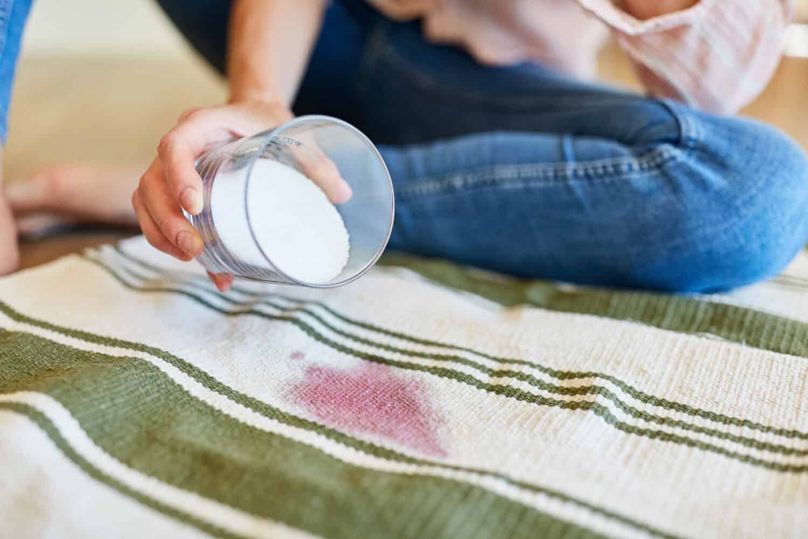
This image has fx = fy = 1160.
What distance separates the clear glass tumbler located at (301, 158) from the camera?
Answer: around 56.3 cm
Hey, how wide's the clear glass tumbler located at (301, 158)?
Answer: around 7.6 cm
Estimate the physical length of the white salt pile located at (279, 222) from the picture.
Answer: around 7.1 cm
